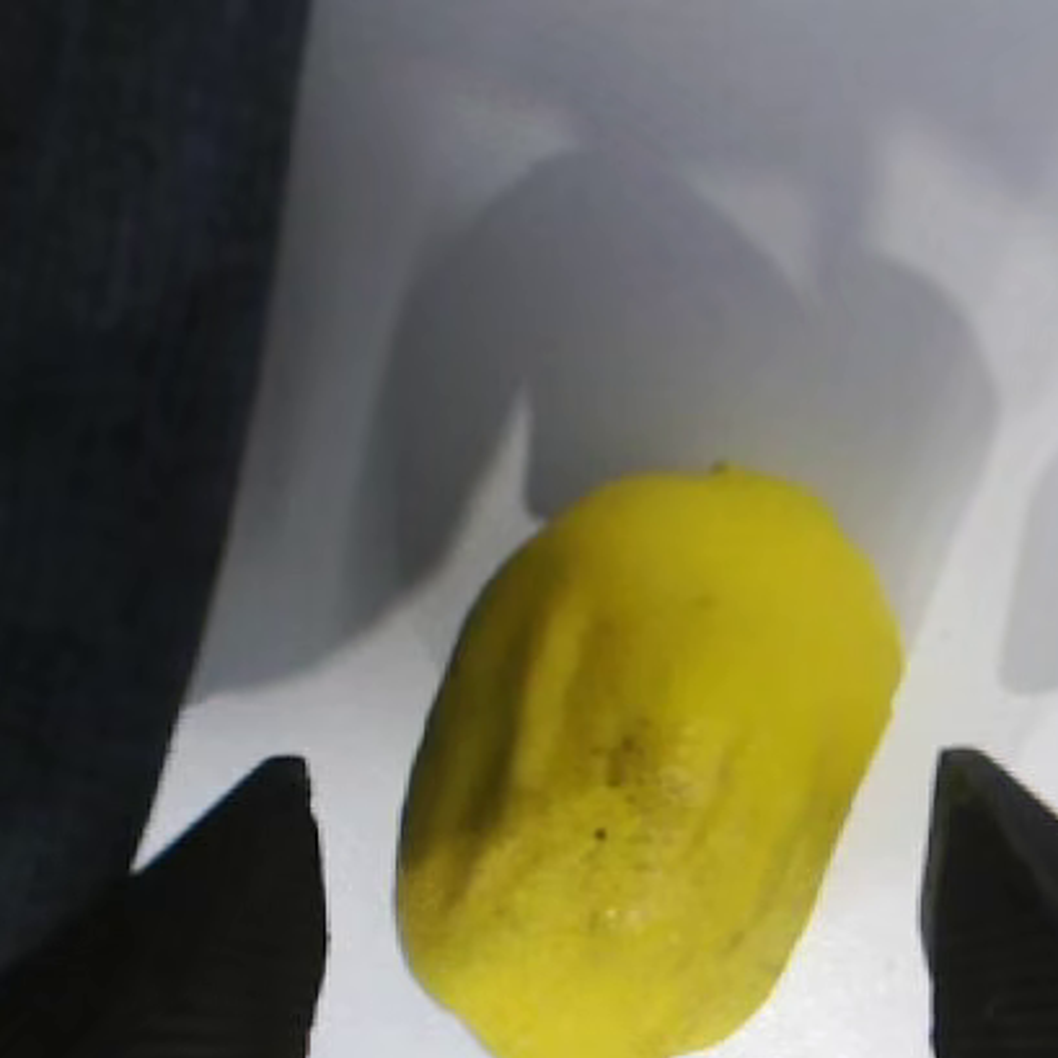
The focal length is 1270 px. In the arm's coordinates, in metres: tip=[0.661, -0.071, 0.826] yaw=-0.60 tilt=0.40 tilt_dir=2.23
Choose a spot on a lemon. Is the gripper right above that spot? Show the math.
Lemon: at (645, 813)
Going straight down, the gripper lands at: (614, 840)
Gap right in the picture ≈ 0.005 m
Gap up in the picture ≈ 0.006 m
Picture right, in the arm's axes = (cos(yaw), sin(yaw)) = (cos(-0.60), sin(-0.60)) = (0.825, -0.565)
Picture up, in the arm's axes = (-sin(yaw), cos(yaw)) = (0.565, 0.825)
Move = gap right × picture right + gap up × picture up = 0.005 × (0.825, -0.565) + 0.006 × (0.565, 0.825) = (0.008, 0.002) m
Target = tip + move = (0.661, -0.071) + (0.008, 0.002) = (0.669, -0.069) m
Length of the move = √(0.008² + 0.002²) = 0.008 m
Lined up (within 0.02 m)? 0.008 < 0.02, so yes
